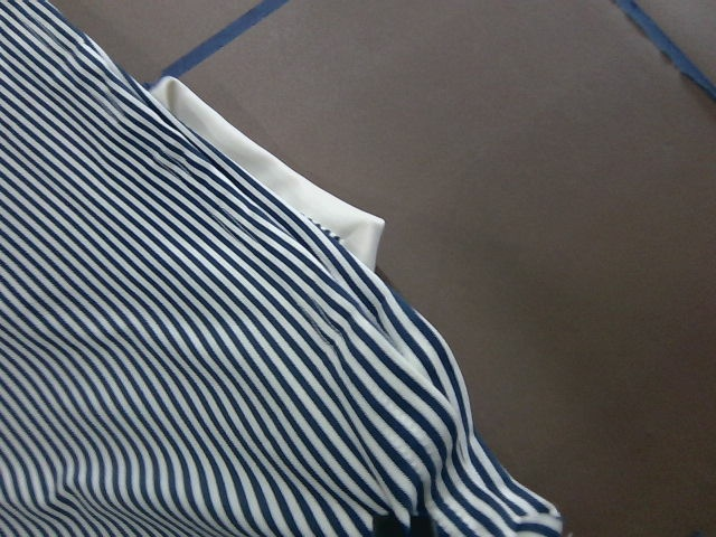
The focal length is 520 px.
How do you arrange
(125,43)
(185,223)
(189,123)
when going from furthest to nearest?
(125,43) → (189,123) → (185,223)

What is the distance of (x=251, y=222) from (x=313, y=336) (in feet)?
0.240

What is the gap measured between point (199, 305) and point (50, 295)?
0.088m

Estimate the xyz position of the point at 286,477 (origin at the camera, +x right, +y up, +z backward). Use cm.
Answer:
(-3.3, -9.5, -23.4)

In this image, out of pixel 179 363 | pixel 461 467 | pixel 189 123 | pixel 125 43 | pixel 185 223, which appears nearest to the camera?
pixel 461 467

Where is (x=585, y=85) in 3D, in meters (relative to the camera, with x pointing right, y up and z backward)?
(0.138, 0.111, -0.316)

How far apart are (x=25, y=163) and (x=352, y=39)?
20.6 centimetres

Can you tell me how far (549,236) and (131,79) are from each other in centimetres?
25.8

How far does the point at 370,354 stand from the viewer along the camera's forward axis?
0.758 feet

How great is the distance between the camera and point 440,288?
0.296 m

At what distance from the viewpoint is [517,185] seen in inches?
12.03

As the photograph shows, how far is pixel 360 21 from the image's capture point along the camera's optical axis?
324mm

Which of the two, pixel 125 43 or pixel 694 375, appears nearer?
pixel 694 375

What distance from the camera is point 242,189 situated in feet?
0.929

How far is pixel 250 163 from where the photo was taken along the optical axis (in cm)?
29.6

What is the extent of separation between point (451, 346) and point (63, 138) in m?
0.249

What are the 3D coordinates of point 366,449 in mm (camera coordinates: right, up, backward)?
(3, -77, -219)

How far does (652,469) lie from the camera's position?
10.93 inches

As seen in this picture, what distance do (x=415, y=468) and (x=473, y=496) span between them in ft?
0.091

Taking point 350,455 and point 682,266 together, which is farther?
point 682,266

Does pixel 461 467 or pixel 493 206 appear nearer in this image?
pixel 461 467

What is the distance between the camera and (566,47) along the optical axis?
320 mm

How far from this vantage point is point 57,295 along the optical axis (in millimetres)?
279
